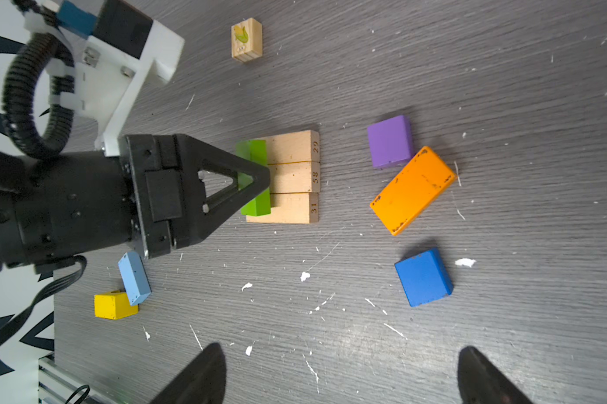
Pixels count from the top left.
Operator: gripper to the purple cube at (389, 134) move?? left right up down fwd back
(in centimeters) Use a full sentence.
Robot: The end effector reaches the purple cube at (389, 134) with its fingertips after moving 3.7 centimetres right, 2.7 centimetres up and 14.6 centimetres forward.
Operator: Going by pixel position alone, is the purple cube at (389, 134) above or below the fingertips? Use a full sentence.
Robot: The purple cube at (389, 134) appears above the fingertips in the image.
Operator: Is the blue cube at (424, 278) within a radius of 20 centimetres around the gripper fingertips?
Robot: Yes
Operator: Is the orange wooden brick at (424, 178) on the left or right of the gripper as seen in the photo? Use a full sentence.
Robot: Horizontally, the orange wooden brick at (424, 178) is offset from the gripper to the right.
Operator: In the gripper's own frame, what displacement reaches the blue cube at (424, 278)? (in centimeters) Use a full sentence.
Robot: In the end effector's own frame, reaching the blue cube at (424, 278) takes a move of 5.8 centimetres right, 5.1 centimetres down and 9.1 centimetres forward.
